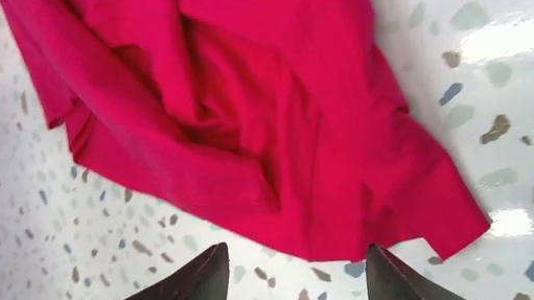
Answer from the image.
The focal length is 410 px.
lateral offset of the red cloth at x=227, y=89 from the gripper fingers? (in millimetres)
54 millimetres left
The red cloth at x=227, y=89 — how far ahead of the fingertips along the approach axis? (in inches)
7.3 inches
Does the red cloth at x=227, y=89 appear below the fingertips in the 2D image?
no
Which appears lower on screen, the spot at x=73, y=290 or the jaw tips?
the spot at x=73, y=290
